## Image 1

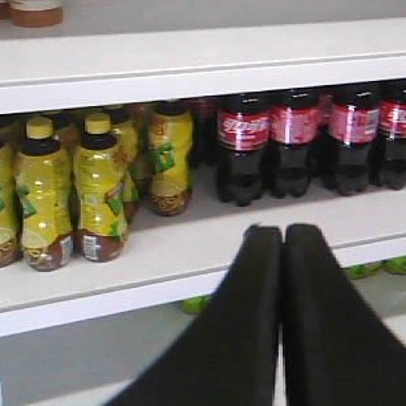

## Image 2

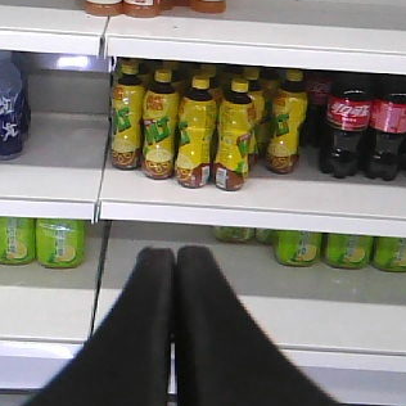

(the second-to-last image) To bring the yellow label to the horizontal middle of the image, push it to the right.
